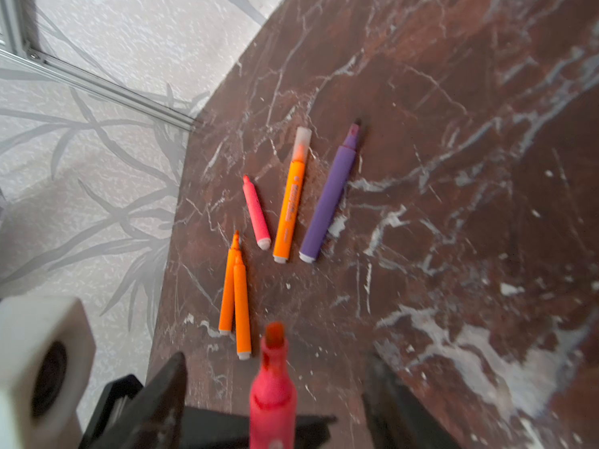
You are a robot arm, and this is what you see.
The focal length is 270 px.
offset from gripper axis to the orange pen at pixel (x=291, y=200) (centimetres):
right: 2.3, down: 2.9
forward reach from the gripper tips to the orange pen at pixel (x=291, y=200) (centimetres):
18.9
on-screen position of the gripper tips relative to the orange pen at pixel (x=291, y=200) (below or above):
below
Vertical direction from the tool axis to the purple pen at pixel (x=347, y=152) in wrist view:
up
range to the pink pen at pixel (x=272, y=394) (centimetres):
8.1
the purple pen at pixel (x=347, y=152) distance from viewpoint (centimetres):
22.5
